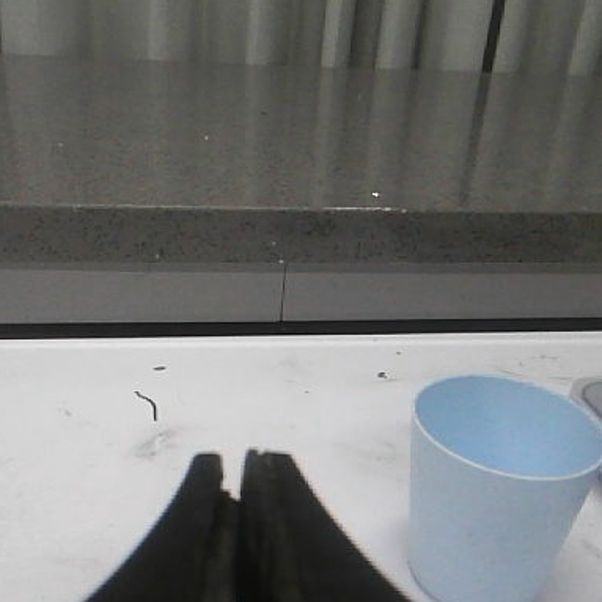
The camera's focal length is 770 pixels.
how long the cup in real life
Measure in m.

0.10 meters

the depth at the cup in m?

0.35 meters

